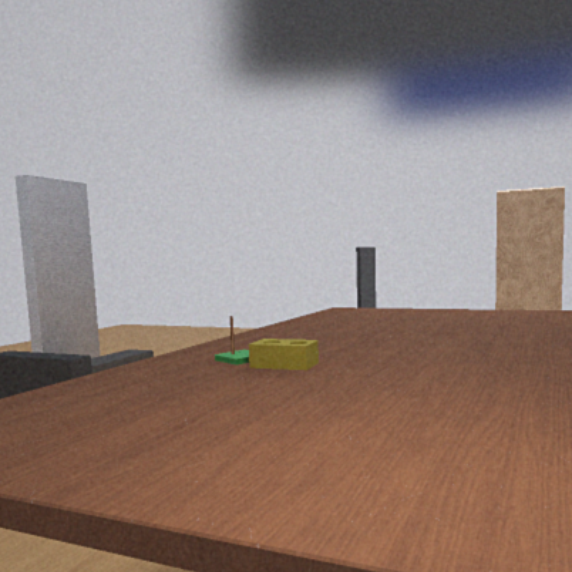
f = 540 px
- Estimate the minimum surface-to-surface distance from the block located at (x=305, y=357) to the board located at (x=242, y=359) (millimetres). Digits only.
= 10
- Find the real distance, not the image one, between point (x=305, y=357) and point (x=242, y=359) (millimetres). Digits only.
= 130
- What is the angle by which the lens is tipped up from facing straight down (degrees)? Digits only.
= 87
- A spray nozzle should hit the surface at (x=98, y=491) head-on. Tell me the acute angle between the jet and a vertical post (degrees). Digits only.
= 0
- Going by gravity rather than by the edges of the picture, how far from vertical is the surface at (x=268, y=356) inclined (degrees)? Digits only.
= 0
